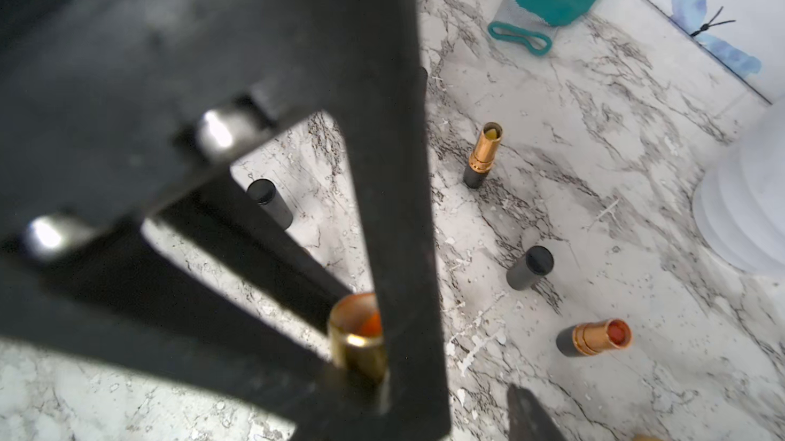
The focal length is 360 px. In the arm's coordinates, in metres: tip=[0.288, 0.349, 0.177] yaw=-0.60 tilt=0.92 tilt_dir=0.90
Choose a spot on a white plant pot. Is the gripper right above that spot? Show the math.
White plant pot: pixel (767, 213)
Spot straight below the gripper: (419, 414)
Gap right in the image ≈ 0.242 m
Gap up in the image ≈ 0.110 m
Image right, in the arm's axes = (cos(yaw), sin(yaw)) = (cos(-0.60), sin(-0.60)) = (0.825, -0.565)
Image up, in the arm's axes = (-sin(yaw), cos(yaw)) = (0.565, 0.825)
Move = gap right × image right + gap up × image up = 0.242 × (0.825, -0.565) + 0.110 × (0.565, 0.825) = (0.262, -0.046) m
Target = tip + move = (0.288, 0.349) + (0.262, -0.046) = (0.550, 0.303) m
Length of the move = √(0.262² + (-0.046)²) = 0.266 m
Lined up (within 0.02 m)? 0.266 ≥ 0.02, so no
